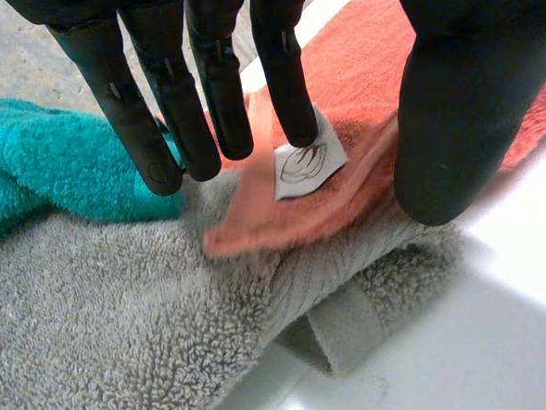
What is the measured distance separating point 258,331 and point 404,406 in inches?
1.83

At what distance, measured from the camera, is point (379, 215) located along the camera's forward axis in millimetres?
117

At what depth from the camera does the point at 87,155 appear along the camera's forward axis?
170 millimetres

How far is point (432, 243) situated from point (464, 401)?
4.6 cm

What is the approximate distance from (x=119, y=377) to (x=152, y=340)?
1.5 cm

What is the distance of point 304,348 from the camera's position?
0.420 feet

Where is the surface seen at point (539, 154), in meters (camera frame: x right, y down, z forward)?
(0.097, -0.018, 0.132)

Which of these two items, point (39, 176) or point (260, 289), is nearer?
point (260, 289)

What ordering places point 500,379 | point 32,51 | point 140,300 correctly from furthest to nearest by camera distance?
point 32,51
point 140,300
point 500,379

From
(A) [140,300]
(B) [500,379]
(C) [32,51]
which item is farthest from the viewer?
(C) [32,51]

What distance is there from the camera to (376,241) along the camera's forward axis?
0.114 metres

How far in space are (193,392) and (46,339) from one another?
7.4cm

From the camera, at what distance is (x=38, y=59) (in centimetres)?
51.1

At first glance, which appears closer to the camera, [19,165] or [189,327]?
[189,327]

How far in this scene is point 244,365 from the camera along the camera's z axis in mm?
110

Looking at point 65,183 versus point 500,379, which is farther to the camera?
point 65,183

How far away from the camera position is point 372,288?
11.7cm

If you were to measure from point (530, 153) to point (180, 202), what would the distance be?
5.68 inches

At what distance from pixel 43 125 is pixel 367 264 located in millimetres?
158

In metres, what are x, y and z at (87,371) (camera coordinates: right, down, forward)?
(-0.065, 0.058, 0.126)

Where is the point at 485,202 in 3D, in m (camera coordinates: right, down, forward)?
(0.076, -0.001, 0.130)

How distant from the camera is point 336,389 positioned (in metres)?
0.114

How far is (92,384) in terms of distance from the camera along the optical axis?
0.121 metres
